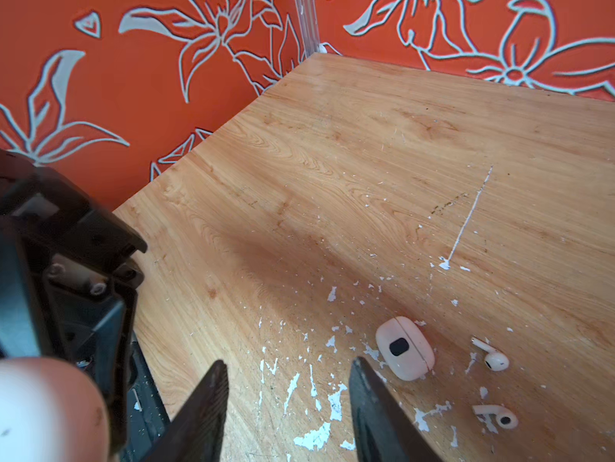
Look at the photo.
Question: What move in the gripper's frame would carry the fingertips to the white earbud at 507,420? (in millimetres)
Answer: You'd move 190 millimetres right, 158 millimetres down and 71 millimetres forward.

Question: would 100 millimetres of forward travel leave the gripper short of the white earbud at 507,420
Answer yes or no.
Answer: No

